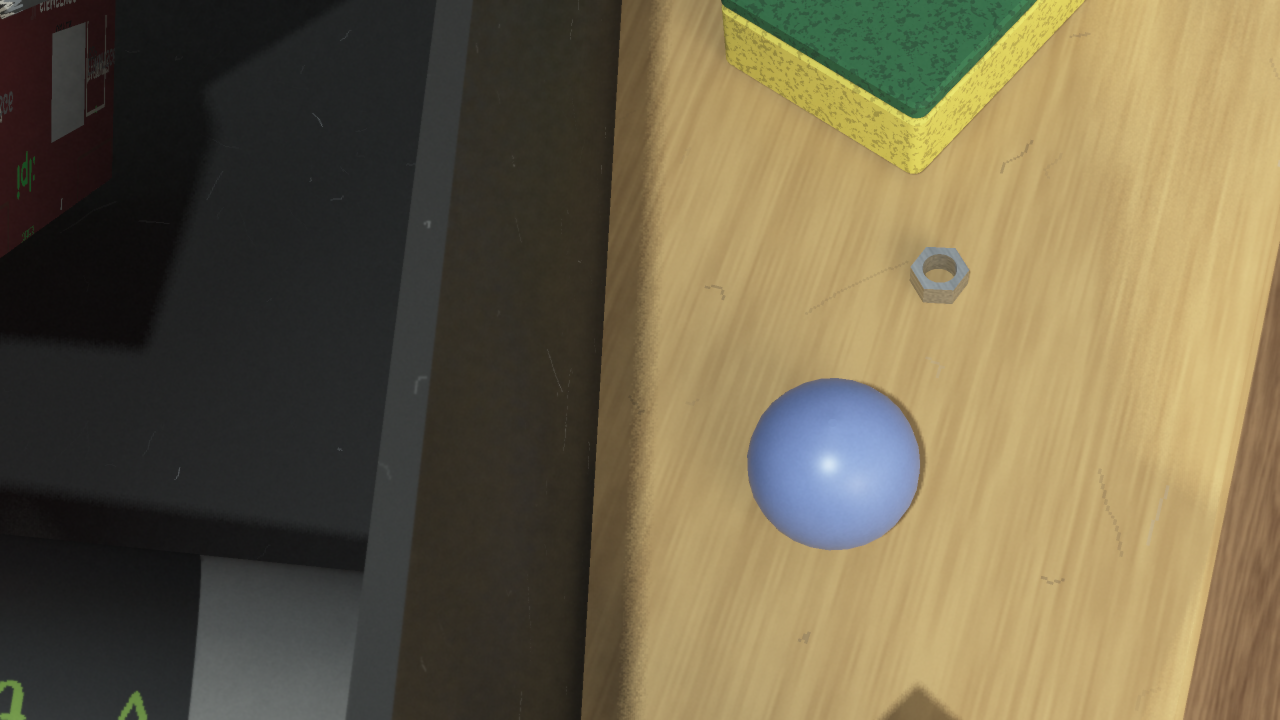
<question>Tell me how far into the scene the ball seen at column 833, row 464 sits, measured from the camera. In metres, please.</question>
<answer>Somewhere near 0.391 m.</answer>
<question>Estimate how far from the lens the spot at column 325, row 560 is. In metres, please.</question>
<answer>0.430 m, roughly.</answer>
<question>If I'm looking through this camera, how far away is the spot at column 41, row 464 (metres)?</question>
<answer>I'd say 0.452 m.</answer>
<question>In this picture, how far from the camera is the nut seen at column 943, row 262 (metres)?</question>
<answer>The depth is 0.456 m.</answer>
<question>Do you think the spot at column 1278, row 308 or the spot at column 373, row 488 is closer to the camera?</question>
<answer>That's the spot at column 373, row 488.</answer>
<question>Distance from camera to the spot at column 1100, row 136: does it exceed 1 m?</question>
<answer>Nope</answer>
